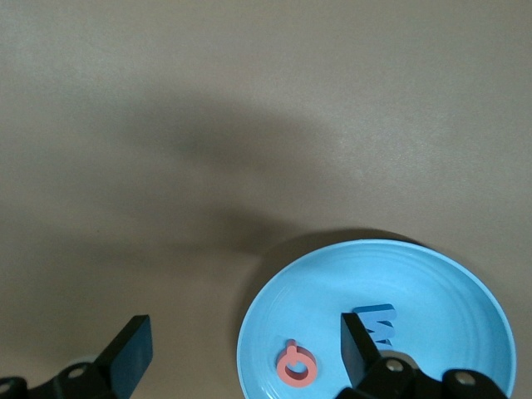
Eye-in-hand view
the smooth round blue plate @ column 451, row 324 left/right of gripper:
Right.
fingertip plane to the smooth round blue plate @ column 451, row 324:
7.0 cm.
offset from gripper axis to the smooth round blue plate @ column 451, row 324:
Right: 15.0 cm, down: 4.2 cm.
